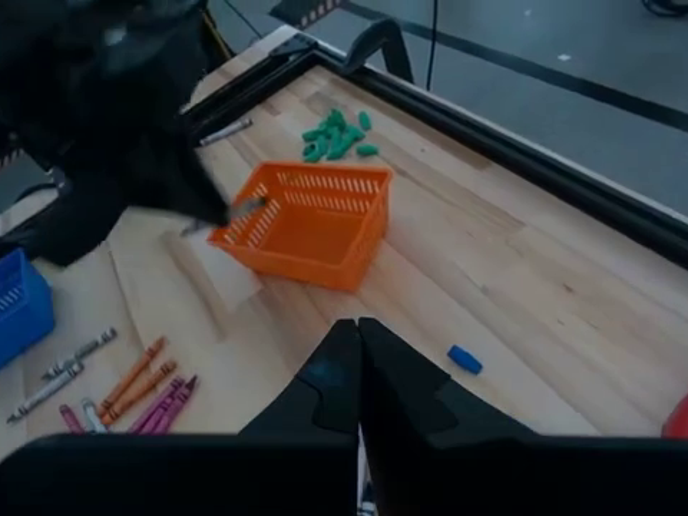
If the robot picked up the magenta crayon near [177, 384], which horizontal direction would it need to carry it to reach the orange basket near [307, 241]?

right

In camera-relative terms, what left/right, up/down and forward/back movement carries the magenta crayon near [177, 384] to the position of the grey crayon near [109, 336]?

0.093 m to the left; 0.031 m up; 0.076 m forward

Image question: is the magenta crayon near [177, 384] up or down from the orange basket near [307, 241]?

down

